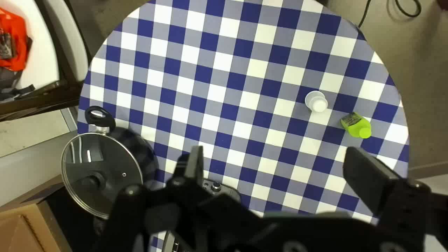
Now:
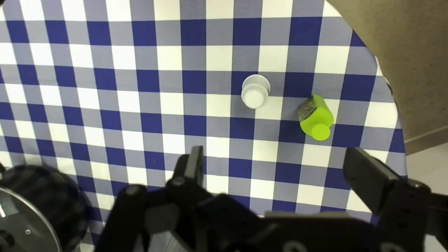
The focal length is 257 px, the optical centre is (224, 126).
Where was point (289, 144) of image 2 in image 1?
[329, 143]
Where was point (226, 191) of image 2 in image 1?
[273, 172]
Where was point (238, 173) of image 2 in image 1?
[285, 159]
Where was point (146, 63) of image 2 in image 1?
[238, 69]
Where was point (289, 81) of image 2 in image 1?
[339, 99]
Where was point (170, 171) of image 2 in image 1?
[233, 150]
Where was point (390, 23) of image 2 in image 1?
[398, 71]
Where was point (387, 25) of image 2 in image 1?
[396, 72]
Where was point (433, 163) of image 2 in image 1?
hidden
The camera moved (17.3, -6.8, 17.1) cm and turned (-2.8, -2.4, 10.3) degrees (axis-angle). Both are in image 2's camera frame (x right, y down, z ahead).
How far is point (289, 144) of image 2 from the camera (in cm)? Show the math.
Match in image 1: (329, 143)
Lens distortion: small
Without the rotation = (329, 143) rotated by (2.8, 2.4, -10.3) degrees = (342, 110)
Parallax in x = 342 - 289 = 53 px
Pixels from centre = 342 - 224 = 118 px
Depth = (focal length * move right - pixels from centre * move ahead) / parallax = (257 * 17.3 - 118 * 17.1) / 53 = (4446.1 - 2017.8) / 53 = 2428.3 / 53 = 45.8 cm
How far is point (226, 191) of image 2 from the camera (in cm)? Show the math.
Match in image 1: (273, 172)
Lens distortion: small
Without the rotation = (273, 172) rotated by (2.8, 2.4, -10.3) degrees = (290, 149)
Parallax in x = 290 - 226 = 64 px
Pixels from centre = 290 - 224 = 66 px
Depth = (focal length * move right - pixels from centre * move ahead) / parallax = (257 * 17.3 - 66 * 17.1) / 64 = (4446.1 - 1128.6) / 64 = 3317.5 / 64 = 51.8 cm
